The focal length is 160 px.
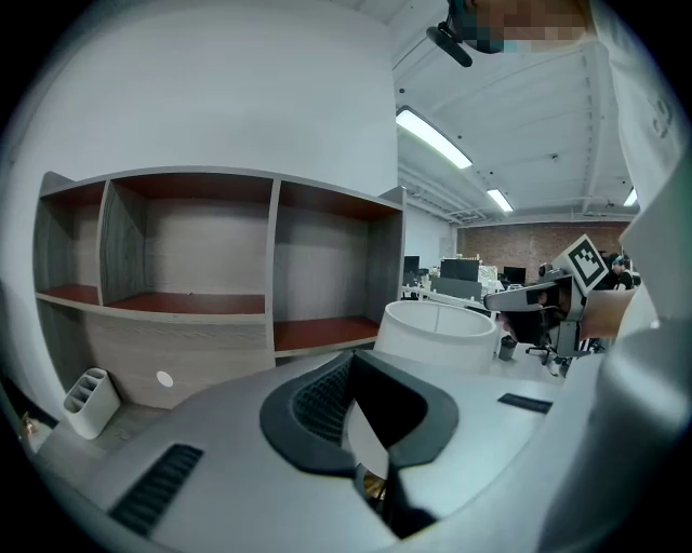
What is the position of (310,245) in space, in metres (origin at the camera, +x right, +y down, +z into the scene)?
(-0.088, -0.069, 0.379)

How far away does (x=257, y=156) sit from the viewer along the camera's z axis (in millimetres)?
297

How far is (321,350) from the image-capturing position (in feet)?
0.898

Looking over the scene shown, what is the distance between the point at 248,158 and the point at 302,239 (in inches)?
9.10

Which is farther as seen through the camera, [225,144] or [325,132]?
[325,132]

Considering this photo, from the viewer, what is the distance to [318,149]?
35.7 centimetres

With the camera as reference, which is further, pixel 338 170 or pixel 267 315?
pixel 338 170

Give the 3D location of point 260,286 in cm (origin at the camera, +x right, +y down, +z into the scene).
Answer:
(-19.6, 2.7, 33.8)

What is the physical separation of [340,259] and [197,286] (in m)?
0.339

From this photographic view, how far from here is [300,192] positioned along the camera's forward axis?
0.267 meters

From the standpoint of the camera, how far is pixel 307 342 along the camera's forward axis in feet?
0.926

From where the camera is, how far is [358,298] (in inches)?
17.73

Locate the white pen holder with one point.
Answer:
[85,399]

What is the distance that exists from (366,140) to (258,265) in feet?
1.544

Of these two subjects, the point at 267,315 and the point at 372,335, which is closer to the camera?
the point at 267,315

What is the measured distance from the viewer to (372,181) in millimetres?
438

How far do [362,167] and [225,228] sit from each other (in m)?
0.389

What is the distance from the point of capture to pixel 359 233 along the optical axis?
0.432 meters
